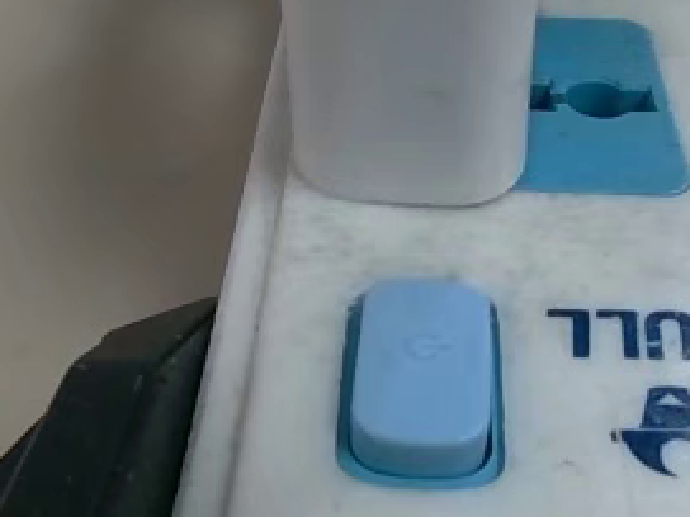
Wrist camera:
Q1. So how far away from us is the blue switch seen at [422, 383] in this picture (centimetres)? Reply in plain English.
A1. Its depth is about 7.8 centimetres.

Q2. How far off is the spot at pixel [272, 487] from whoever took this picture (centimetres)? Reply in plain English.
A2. The camera is 7.4 centimetres from the spot at pixel [272, 487].

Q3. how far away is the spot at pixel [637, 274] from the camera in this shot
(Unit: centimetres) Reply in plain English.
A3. 9.0 centimetres or so.

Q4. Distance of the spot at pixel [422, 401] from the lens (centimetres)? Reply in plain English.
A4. The spot at pixel [422, 401] sits about 7.7 centimetres away.

